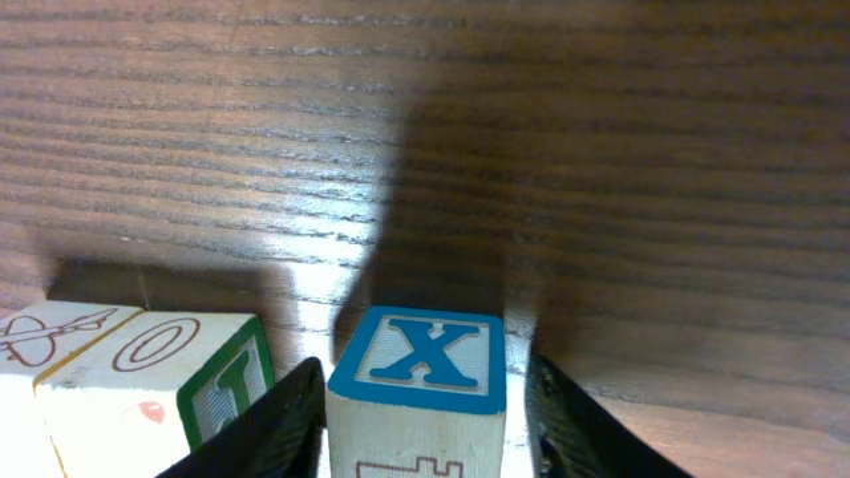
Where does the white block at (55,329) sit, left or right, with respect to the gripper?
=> left
